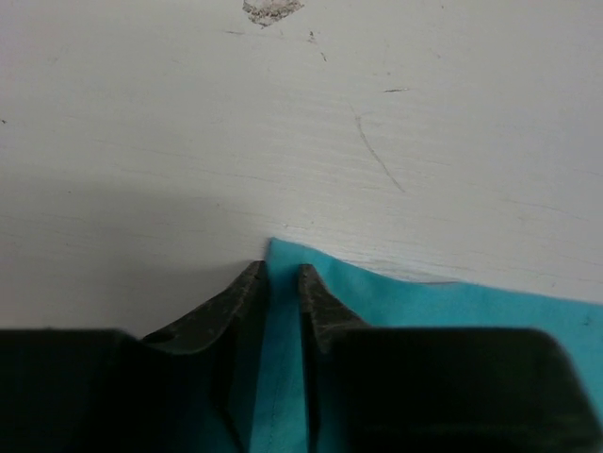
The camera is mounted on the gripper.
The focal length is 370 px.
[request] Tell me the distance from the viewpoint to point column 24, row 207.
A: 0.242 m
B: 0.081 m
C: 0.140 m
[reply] C
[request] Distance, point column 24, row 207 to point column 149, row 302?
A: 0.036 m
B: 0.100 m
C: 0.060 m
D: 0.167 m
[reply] C
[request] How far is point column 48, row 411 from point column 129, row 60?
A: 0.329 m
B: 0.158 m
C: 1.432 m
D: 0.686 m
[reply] B
